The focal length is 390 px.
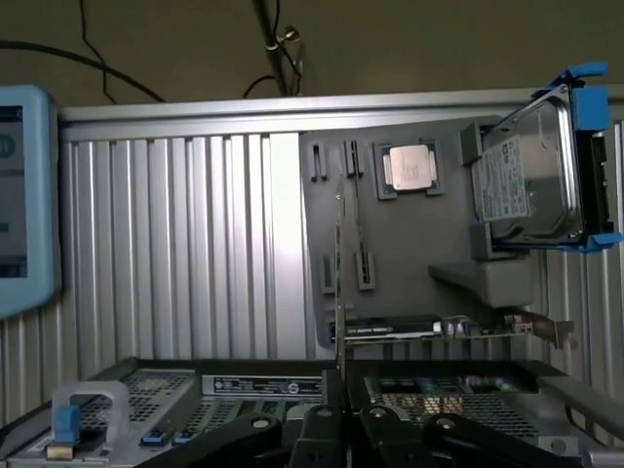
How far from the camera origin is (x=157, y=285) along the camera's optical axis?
0.394 m

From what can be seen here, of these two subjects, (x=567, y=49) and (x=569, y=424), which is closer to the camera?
(x=569, y=424)

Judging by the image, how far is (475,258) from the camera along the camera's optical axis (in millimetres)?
376

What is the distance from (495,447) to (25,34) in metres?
1.645

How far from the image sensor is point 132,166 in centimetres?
39.6

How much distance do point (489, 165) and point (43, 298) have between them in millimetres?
431

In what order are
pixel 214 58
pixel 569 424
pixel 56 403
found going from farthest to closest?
pixel 214 58
pixel 569 424
pixel 56 403

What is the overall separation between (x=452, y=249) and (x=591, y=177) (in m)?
0.157

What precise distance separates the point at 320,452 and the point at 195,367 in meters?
0.325

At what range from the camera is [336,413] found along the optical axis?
107 mm

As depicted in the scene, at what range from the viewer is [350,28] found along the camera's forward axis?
4.039 feet

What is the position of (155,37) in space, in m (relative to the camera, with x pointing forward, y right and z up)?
(1.208, -0.495, 0.639)

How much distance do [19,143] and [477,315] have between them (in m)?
0.471

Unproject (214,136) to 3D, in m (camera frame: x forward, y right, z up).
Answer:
(0.398, -0.100, 0.106)

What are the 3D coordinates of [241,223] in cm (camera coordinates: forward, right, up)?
(39.4, -7.2, 1.5)

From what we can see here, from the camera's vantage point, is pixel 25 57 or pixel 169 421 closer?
pixel 169 421

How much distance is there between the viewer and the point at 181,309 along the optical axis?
0.392 m

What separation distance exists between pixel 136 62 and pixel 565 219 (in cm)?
131.5

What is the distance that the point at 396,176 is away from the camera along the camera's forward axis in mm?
372

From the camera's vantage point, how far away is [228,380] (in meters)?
0.369

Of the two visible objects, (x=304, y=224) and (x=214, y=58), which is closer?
(x=304, y=224)

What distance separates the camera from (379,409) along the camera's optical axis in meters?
0.111

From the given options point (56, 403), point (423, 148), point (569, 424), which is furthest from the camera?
point (423, 148)
